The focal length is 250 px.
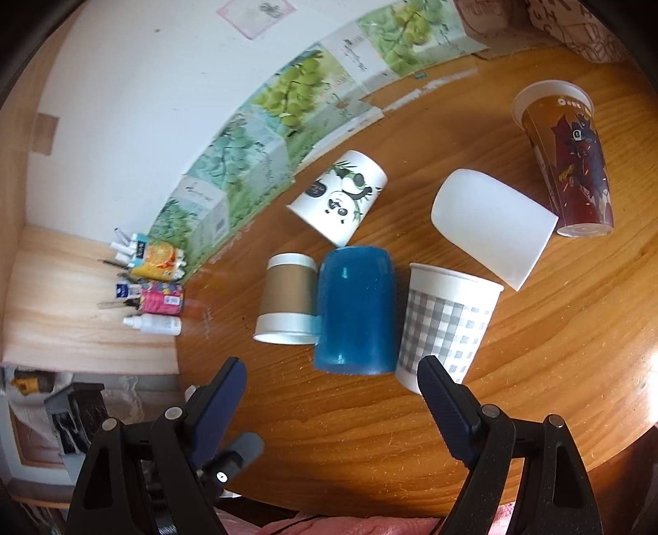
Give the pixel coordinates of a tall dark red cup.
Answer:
(570, 161)

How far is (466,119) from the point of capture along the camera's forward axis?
0.668 ft

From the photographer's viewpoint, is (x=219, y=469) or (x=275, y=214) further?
(x=275, y=214)

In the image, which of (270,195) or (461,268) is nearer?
(461,268)

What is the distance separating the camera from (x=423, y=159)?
230 millimetres

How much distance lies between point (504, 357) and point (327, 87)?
403mm

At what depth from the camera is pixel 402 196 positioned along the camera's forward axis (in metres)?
0.239

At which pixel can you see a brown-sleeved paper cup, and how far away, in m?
(288,298), 0.230 m

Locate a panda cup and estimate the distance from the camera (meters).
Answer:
(339,198), 0.213 meters

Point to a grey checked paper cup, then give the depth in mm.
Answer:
(446, 321), 147 mm

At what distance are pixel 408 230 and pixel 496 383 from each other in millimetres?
160

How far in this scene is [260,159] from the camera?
0.384 metres

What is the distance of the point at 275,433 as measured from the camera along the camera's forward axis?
28.9 cm

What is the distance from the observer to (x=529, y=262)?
0.128m

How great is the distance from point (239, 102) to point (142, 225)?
1.090ft

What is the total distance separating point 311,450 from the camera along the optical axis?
25.4cm

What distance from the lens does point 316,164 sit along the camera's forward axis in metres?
0.313

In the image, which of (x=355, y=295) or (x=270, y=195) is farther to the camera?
(x=270, y=195)

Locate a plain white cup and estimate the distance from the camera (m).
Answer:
(494,229), 0.142 m

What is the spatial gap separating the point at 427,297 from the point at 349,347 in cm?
7.0

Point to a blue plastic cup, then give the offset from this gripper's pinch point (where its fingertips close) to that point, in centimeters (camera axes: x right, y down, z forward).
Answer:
(356, 315), offset (1.7, -1.8, 6.1)

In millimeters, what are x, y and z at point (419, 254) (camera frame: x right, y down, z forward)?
(79, -34, 222)

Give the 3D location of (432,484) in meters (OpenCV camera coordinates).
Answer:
(0.095, 0.183, 0.174)
